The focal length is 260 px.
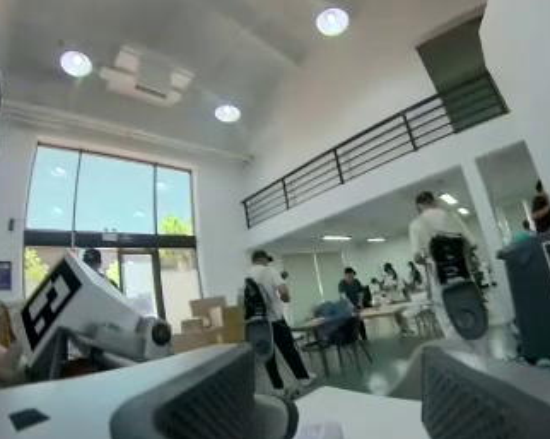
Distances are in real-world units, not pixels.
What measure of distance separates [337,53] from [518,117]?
3.481m

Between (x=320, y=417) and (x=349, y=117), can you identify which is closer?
(x=320, y=417)

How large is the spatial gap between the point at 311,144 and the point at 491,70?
3321 millimetres

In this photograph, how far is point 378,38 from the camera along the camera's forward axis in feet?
12.234

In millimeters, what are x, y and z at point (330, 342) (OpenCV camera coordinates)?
(585, 1411, 2712)

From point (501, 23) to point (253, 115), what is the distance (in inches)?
212.39

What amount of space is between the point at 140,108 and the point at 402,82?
16.492 ft

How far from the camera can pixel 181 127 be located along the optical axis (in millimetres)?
5634

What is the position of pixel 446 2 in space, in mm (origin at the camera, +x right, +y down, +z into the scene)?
(2486, -3558, 2763)

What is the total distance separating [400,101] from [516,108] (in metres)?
1.831

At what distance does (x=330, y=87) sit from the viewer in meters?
4.513

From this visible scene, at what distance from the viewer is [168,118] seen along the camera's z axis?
17.873ft

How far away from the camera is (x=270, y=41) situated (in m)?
4.303

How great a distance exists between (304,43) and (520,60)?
3.953 meters

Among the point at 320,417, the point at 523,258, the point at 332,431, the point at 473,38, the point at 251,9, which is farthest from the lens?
the point at 251,9

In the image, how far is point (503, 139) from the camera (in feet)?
7.821

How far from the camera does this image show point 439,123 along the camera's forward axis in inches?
122.78

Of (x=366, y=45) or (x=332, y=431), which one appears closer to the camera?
(x=332, y=431)

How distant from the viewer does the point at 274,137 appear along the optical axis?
18.782 ft

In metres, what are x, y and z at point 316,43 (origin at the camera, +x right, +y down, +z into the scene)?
(0.652, -3.393, 4.375)

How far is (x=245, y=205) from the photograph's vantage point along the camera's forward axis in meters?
6.651

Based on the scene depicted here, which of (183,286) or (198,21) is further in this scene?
(183,286)

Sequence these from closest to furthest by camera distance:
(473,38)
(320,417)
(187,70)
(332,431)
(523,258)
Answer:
(332,431), (320,417), (523,258), (473,38), (187,70)
